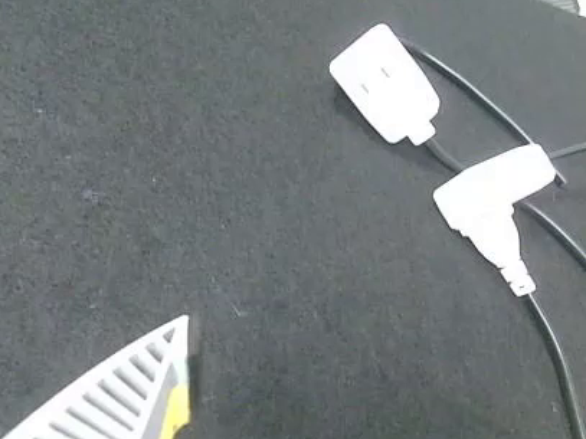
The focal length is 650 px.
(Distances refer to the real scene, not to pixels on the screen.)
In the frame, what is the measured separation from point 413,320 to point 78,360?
5.26 inches

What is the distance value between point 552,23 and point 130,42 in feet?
0.881

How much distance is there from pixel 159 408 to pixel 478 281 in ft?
0.701

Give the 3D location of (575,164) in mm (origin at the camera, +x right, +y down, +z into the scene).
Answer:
(146, -28, 360)

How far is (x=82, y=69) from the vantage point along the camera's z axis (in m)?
0.266

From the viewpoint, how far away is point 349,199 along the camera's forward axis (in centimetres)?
28.8

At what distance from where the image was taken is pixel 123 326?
221 millimetres

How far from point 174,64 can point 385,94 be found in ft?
0.312

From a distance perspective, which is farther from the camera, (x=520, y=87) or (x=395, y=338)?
(x=520, y=87)

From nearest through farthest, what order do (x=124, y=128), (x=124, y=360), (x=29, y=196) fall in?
(x=124, y=360) → (x=29, y=196) → (x=124, y=128)

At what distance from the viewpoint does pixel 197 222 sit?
25.3 cm

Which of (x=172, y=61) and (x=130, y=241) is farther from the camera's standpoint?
(x=172, y=61)

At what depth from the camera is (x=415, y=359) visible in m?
0.262

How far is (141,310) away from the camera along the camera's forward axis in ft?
0.742

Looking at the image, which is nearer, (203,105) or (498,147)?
(203,105)

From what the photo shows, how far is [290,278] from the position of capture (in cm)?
25.7

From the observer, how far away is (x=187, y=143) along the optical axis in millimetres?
269

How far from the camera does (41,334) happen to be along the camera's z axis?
20.9cm

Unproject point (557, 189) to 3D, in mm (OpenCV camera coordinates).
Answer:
(131, -15, 344)

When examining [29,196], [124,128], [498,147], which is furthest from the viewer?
[498,147]

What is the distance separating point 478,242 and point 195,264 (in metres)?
0.130

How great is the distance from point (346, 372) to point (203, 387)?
5.6cm

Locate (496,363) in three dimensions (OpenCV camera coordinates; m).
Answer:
(0.082, 0.058, 0.276)
